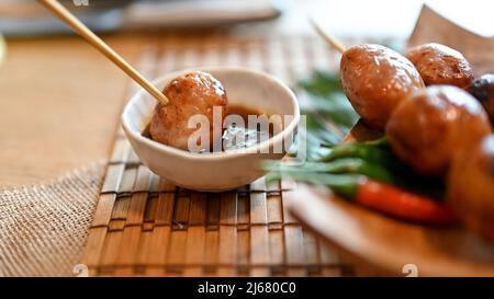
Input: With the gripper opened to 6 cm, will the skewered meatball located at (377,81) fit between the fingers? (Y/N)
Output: Y
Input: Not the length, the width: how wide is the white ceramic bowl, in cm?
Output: 8.0 cm
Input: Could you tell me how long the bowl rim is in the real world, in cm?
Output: 8.4 cm
